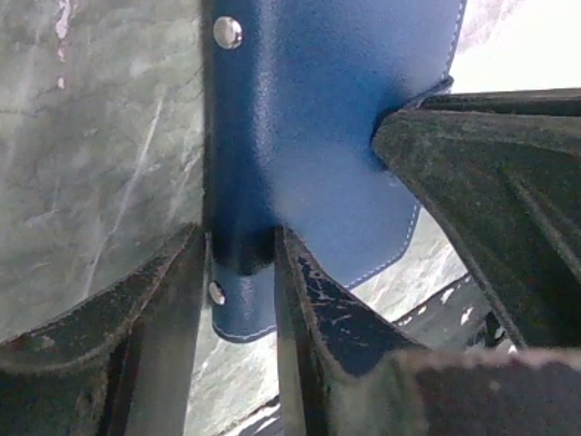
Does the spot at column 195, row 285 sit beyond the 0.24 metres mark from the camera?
no
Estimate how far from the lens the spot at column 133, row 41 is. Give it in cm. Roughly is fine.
approx. 11 centimetres
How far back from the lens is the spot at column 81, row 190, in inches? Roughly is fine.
approx. 5 inches
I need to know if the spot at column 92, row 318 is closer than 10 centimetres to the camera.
yes
